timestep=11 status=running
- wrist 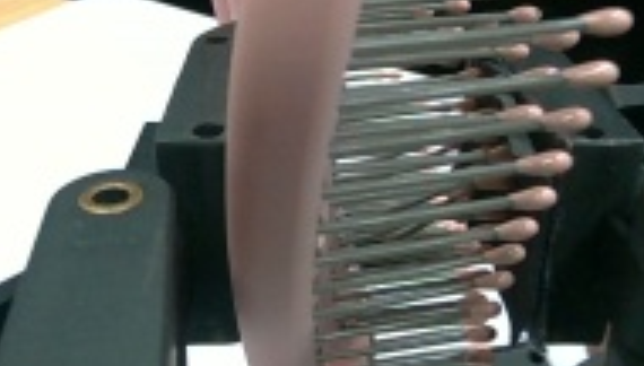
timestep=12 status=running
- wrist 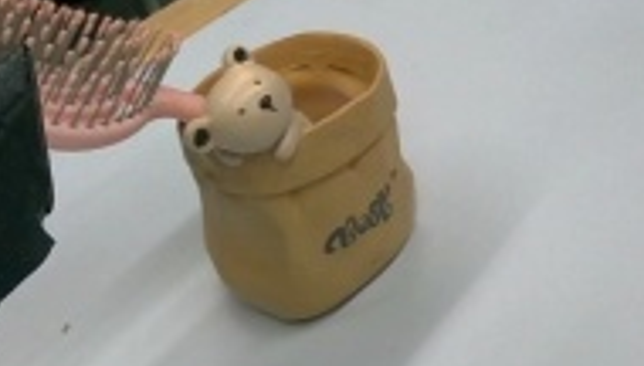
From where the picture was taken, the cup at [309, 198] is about 9.6 inches away.
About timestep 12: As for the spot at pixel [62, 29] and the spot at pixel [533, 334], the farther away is the spot at pixel [533, 334].
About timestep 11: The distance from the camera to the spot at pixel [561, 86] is 3.4 inches.
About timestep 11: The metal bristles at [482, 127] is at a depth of 3.3 inches.
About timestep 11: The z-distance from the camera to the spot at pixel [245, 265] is 2.7 inches.
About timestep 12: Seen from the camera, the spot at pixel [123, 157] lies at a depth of 15.3 inches.
